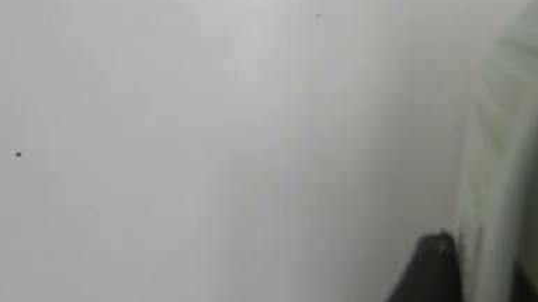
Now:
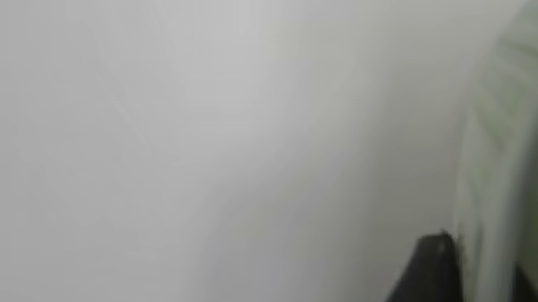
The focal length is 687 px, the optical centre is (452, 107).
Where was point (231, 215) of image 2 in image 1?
out of view
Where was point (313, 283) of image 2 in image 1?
out of view
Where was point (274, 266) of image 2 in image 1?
out of view
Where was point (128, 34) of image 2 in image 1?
out of view
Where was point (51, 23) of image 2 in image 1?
out of view
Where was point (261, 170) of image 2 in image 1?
out of view
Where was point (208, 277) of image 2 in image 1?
out of view
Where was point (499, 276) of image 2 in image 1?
on the gripper
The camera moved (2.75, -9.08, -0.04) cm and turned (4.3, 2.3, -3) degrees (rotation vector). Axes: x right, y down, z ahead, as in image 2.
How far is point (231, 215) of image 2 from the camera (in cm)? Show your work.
Same point in image 1: out of view, so can't triangulate
Depth by eye ≈ 21.0 cm
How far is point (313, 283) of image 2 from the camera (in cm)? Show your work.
Same point in image 1: out of view, so can't triangulate
Depth by eye ≈ 21.4 cm
